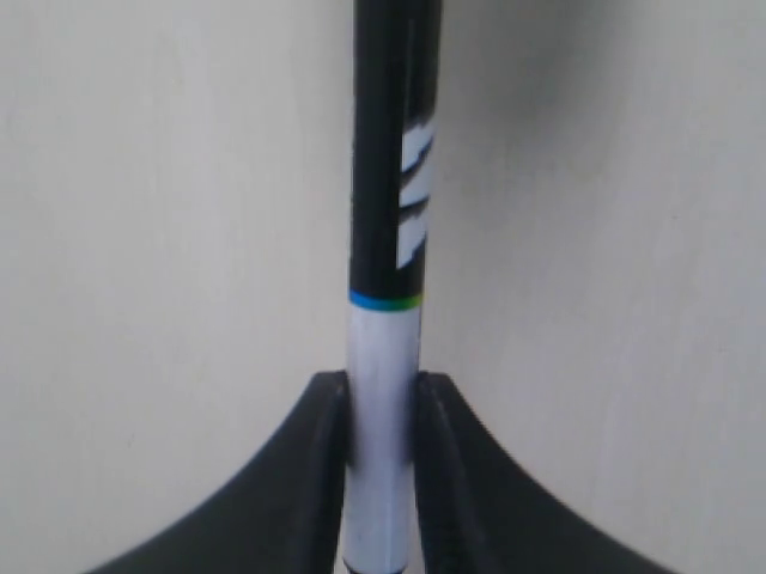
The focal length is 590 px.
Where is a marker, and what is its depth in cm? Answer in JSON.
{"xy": [389, 239], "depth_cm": 10.1}
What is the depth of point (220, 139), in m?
0.174
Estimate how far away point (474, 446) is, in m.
0.088
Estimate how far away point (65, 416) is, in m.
0.228
